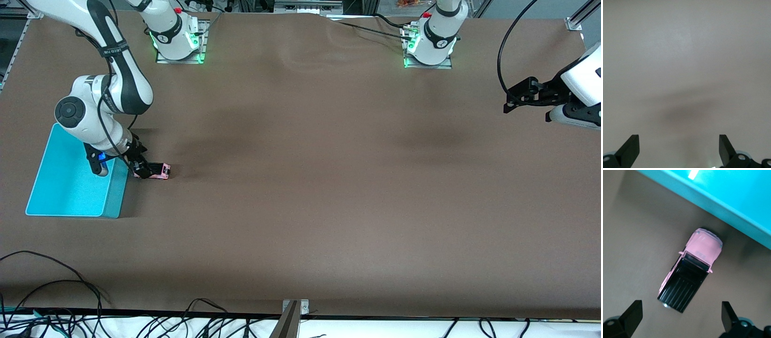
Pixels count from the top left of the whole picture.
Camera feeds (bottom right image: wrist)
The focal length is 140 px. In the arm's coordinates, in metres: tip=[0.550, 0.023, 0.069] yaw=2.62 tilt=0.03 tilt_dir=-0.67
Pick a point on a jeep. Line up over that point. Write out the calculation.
Jeep: at (691, 269)
Where the gripper would land: (685, 293)
Error right in the picture ≈ 0.010 m
Error up in the picture ≈ 0.035 m
Picture right, in the arm's axes = (cos(yaw), sin(yaw)) = (cos(2.62), sin(2.62)) = (-0.867, 0.498)
Picture up, in the arm's axes = (-sin(yaw), cos(yaw)) = (-0.498, -0.867)
Move = error right × picture right + error up × picture up = 0.010 × (-0.867, 0.498) + 0.035 × (-0.498, -0.867) = (-0.026, -0.025) m
Target = tip + move = (0.550, 0.023) + (-0.026, -0.025) = (0.524, -0.002) m
Distance to move = √((-0.026)² + (-0.025)²) = 0.036 m
Lined up to begin with (within 0.02 m)? 0.036 ≥ 0.02, so no
